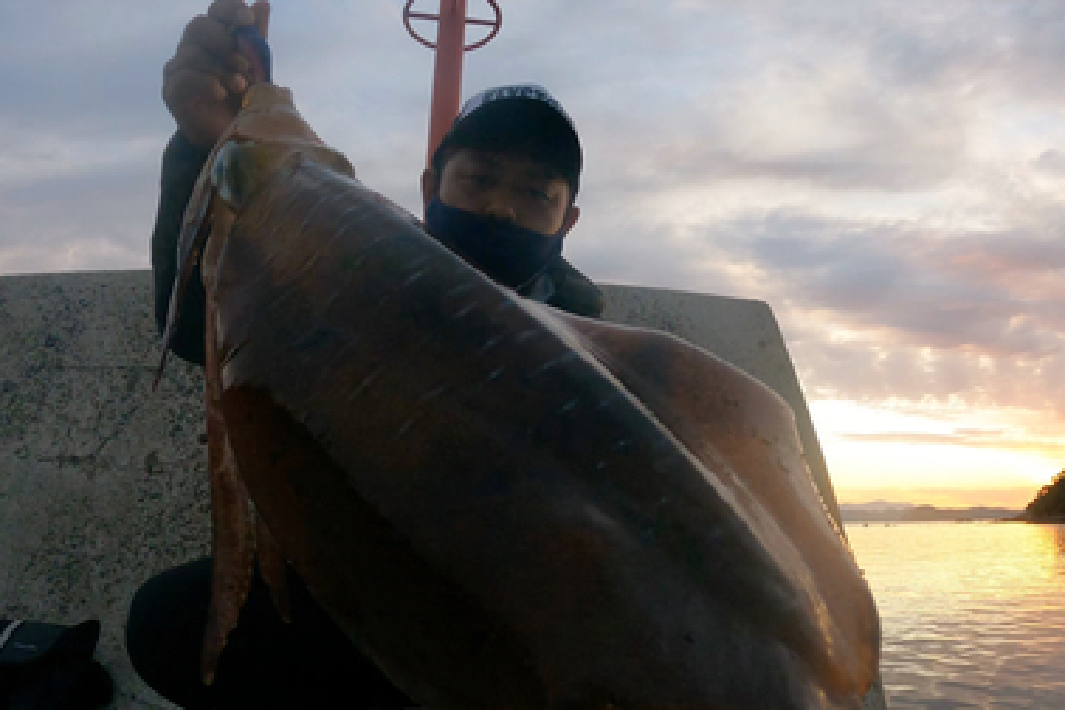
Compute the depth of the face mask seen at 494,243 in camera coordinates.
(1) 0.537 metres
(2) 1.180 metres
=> (2) 1.180 metres
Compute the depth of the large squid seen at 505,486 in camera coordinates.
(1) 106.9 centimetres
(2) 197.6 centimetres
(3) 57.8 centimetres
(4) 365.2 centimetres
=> (3) 57.8 centimetres
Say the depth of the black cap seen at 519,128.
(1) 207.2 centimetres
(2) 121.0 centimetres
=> (2) 121.0 centimetres
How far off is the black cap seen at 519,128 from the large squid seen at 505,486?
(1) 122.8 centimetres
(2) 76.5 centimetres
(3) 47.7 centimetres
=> (2) 76.5 centimetres
